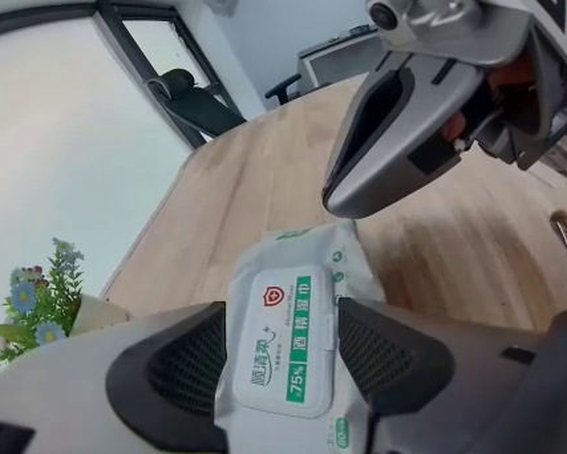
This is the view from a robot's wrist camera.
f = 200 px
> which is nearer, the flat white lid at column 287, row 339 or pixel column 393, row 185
Pixel column 393, row 185.
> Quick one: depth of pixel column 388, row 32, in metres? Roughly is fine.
Around 0.08 m.
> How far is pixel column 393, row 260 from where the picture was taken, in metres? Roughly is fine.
Around 0.16 m.
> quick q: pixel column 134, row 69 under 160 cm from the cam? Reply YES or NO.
YES.
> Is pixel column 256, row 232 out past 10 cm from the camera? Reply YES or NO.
YES.
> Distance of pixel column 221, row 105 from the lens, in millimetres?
Around 954 mm.
